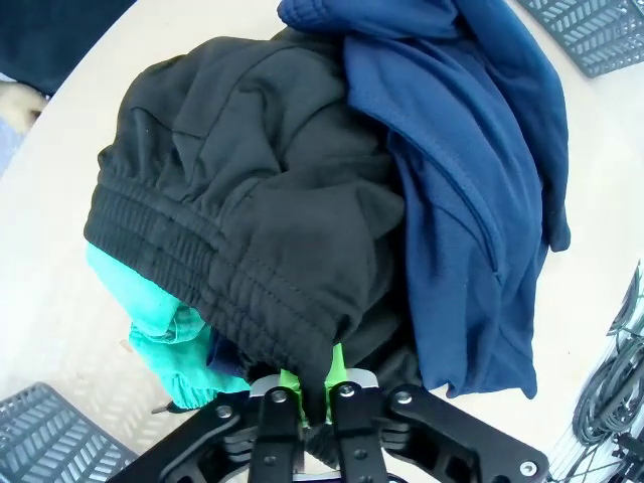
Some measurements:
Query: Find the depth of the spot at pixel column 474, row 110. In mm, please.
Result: 148 millimeters
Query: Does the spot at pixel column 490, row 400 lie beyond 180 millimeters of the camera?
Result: Yes
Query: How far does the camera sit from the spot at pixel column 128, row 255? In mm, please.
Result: 131 millimeters
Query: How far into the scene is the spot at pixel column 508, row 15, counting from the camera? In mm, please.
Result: 138 millimeters
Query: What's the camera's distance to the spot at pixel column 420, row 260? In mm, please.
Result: 145 millimeters
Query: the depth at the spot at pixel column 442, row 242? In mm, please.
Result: 142 millimeters
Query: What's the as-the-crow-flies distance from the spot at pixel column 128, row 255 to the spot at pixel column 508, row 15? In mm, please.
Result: 207 millimeters
